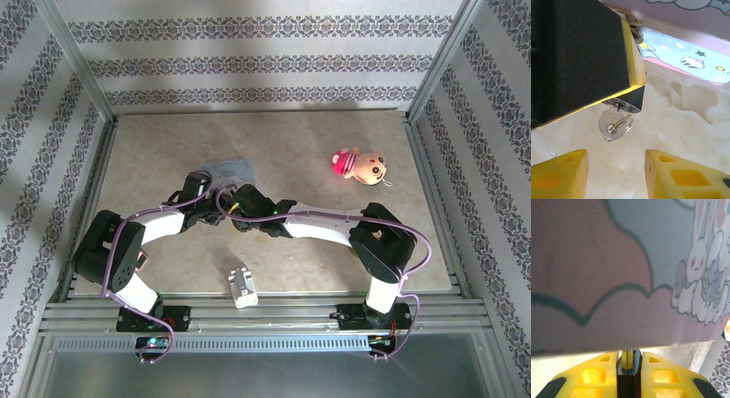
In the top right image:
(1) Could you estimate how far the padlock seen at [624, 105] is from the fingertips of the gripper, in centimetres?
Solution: 3.3cm
